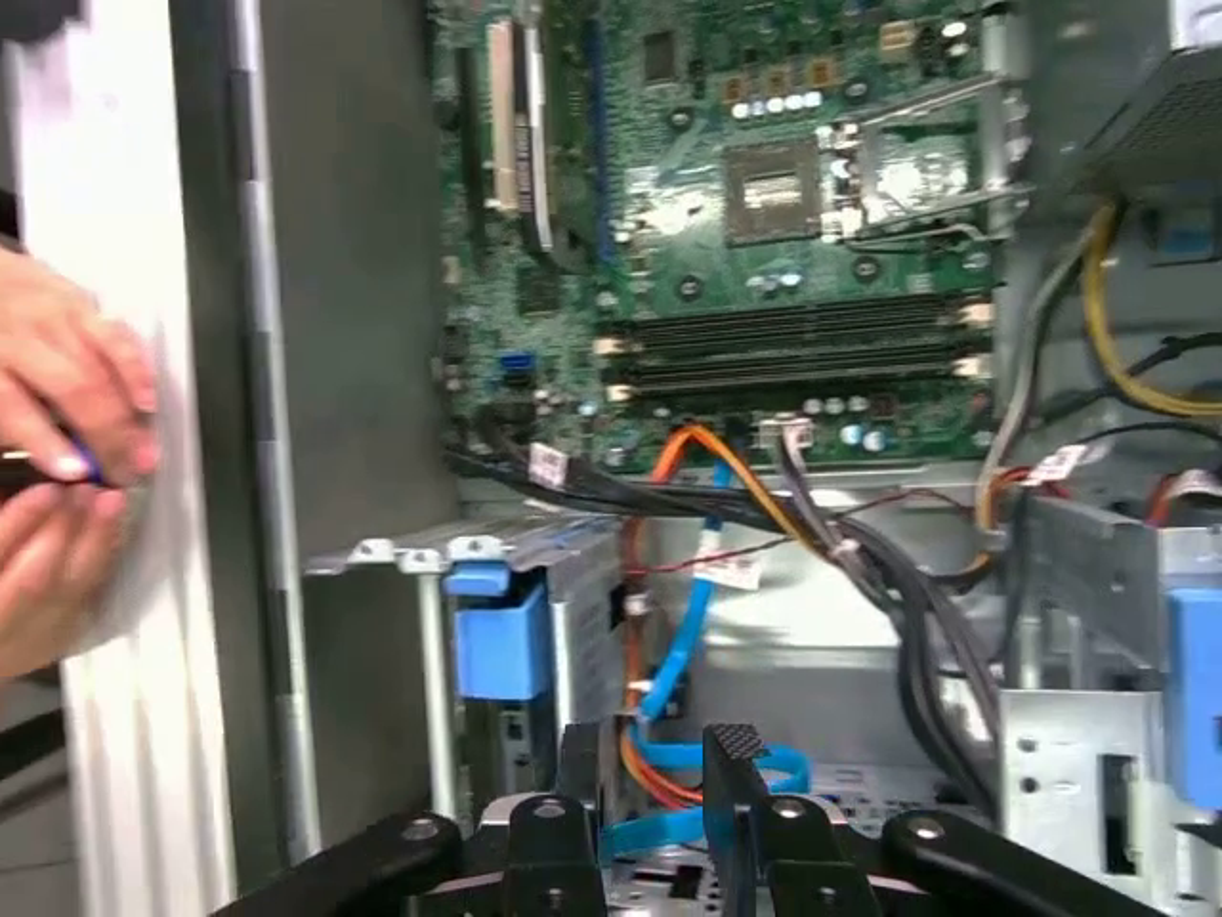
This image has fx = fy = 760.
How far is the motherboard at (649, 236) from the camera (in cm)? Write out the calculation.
Real span: about 25.0 cm
Endpoints: (443, 236), (999, 236)
Apparent span = 999 - 443 = 556 px
Distance from the camera = focal length * real span / apparent span = 760 * 25.0 / 556 = 34.2 cm
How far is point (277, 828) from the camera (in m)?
0.225
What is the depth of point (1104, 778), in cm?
17.5
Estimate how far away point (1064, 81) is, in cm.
23.8
